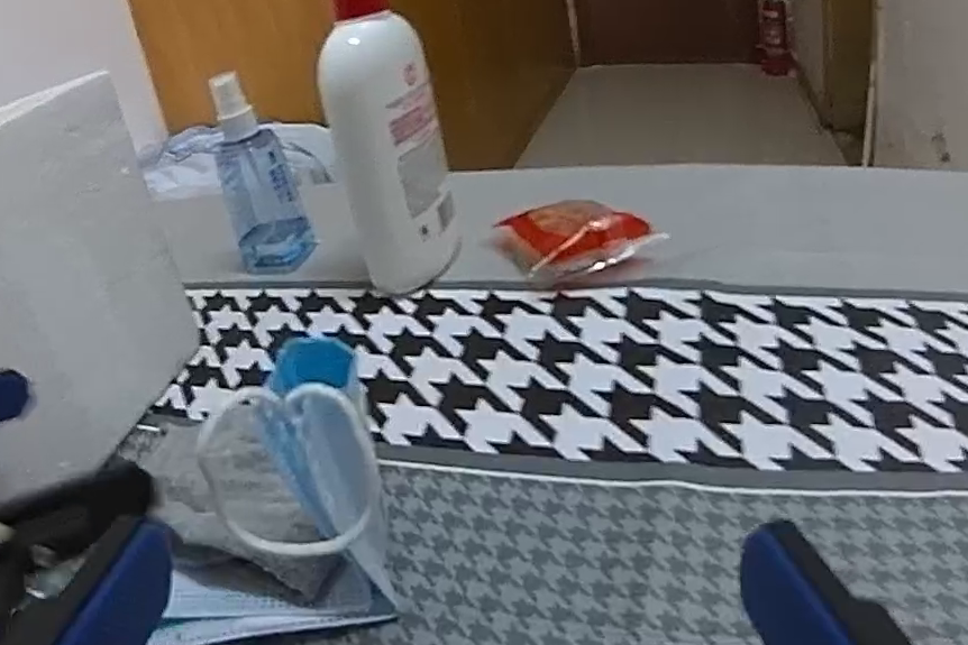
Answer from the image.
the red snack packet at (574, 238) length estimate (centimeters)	7.5
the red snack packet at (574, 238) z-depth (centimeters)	33.9
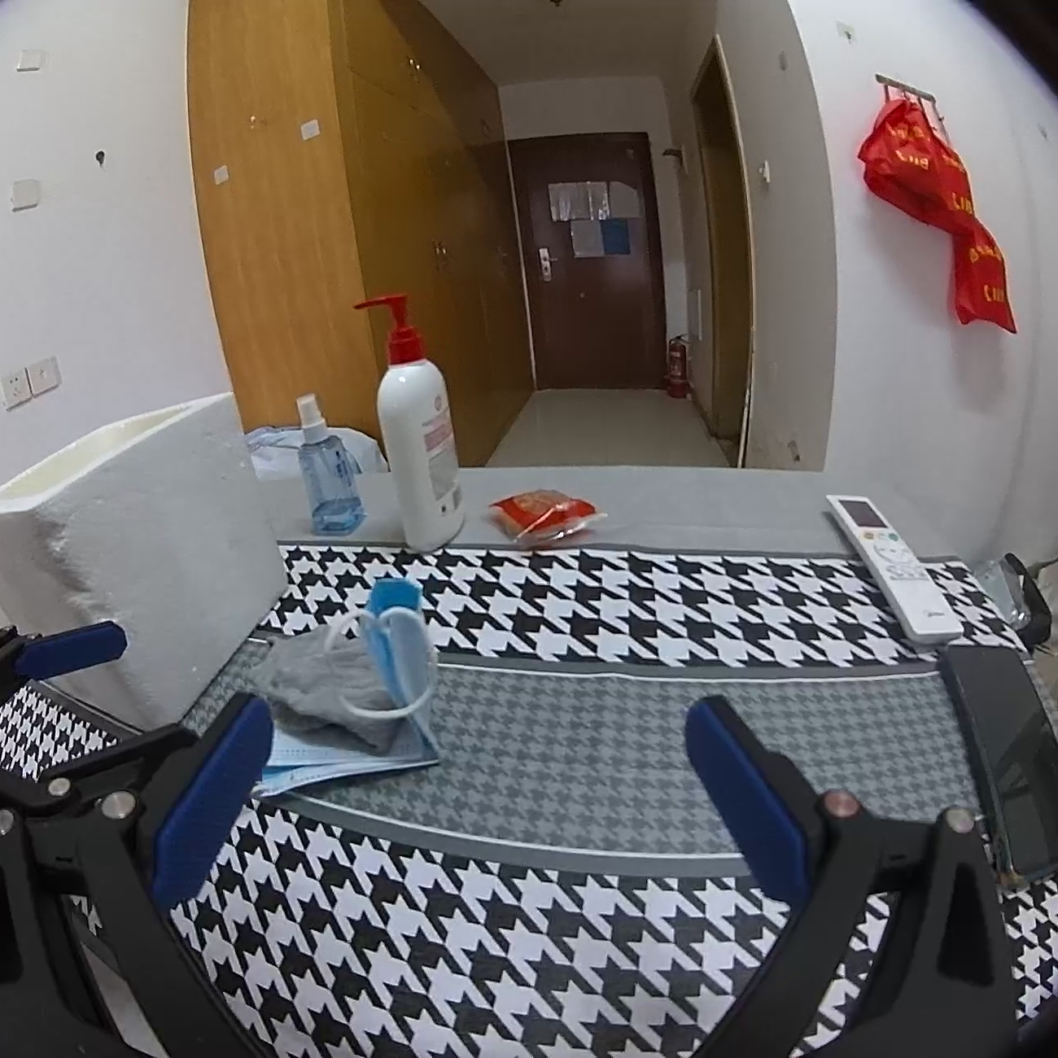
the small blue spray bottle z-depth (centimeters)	41.9
